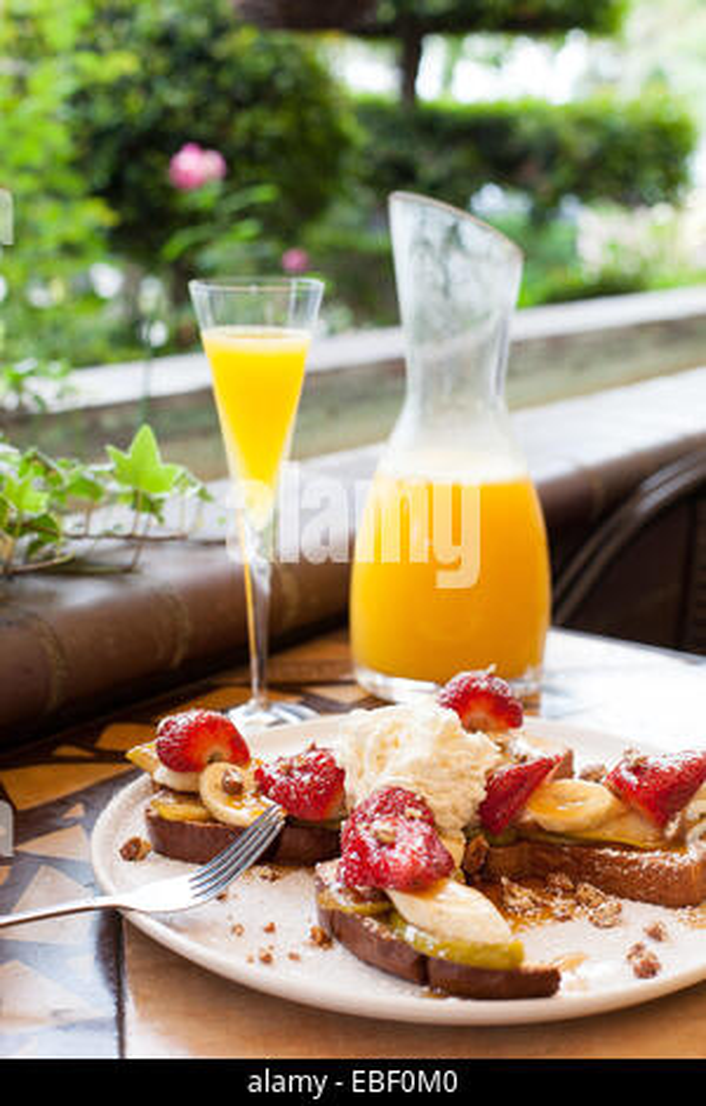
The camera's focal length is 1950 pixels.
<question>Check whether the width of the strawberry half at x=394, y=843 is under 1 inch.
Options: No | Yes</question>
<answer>No</answer>
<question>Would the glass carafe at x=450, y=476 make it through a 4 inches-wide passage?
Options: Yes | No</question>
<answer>Yes</answer>
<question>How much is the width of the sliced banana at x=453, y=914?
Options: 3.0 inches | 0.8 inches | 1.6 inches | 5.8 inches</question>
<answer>0.8 inches</answer>
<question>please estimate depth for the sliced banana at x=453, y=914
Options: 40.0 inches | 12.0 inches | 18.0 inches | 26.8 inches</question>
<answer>26.8 inches</answer>
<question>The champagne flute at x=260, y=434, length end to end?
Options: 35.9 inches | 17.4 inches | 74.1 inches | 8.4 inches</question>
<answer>8.4 inches</answer>
